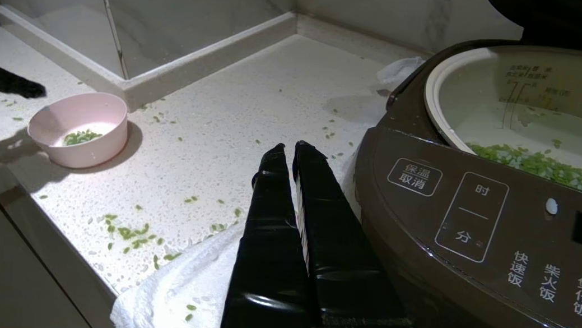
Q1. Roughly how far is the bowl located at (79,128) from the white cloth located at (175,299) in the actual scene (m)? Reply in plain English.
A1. In the real scene, the bowl located at (79,128) and the white cloth located at (175,299) are separated by 0.321 meters, point to point.

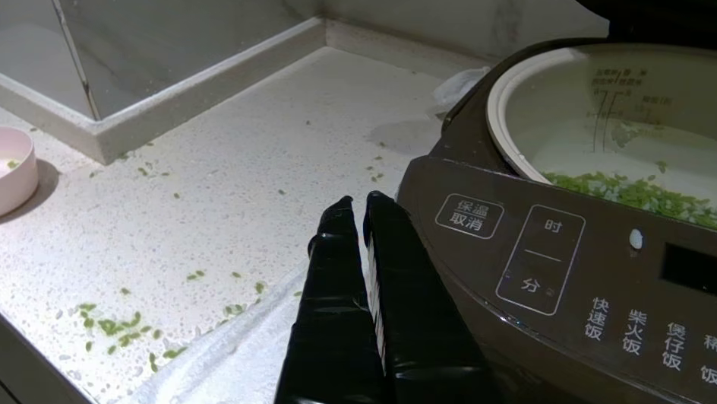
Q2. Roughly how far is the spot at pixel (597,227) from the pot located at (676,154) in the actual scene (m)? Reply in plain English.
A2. In the real scene, the spot at pixel (597,227) and the pot located at (676,154) are separated by 0.274 meters, point to point.

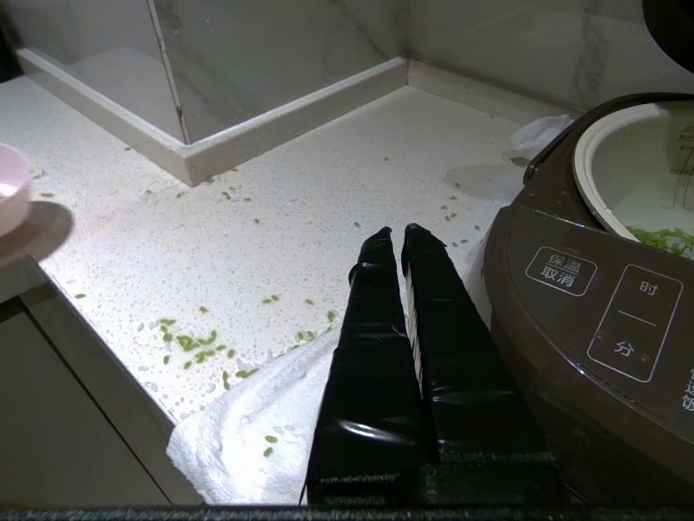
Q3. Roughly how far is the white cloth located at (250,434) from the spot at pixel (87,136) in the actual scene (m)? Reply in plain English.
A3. In the real scene, the white cloth located at (250,434) and the spot at pixel (87,136) are separated by 0.517 meters, point to point.

